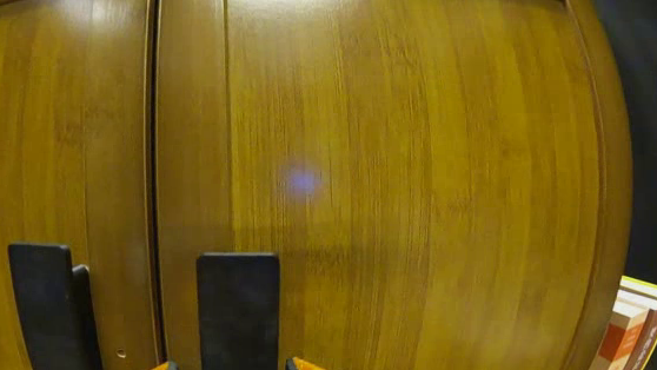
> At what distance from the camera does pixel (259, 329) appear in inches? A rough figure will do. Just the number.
5
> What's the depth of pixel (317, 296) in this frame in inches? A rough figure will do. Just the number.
7
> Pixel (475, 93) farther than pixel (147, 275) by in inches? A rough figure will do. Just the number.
1
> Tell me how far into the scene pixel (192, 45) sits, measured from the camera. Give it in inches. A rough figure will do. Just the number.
6
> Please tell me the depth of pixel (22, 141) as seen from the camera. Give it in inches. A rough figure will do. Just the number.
6
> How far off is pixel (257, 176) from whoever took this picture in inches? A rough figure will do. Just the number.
6
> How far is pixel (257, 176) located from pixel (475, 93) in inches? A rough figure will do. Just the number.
5
